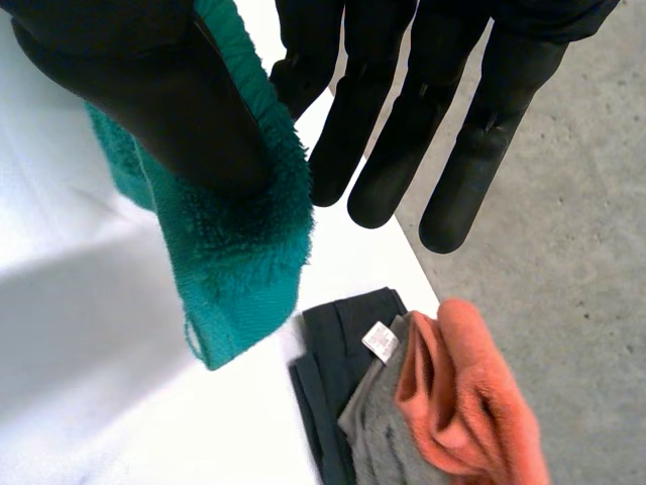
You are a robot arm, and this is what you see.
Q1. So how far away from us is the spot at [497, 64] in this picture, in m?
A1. 0.105 m

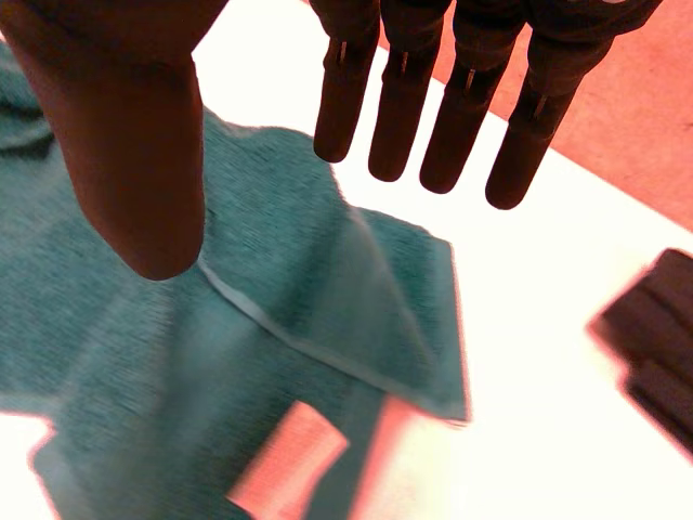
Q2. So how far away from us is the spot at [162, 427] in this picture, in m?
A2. 0.183 m

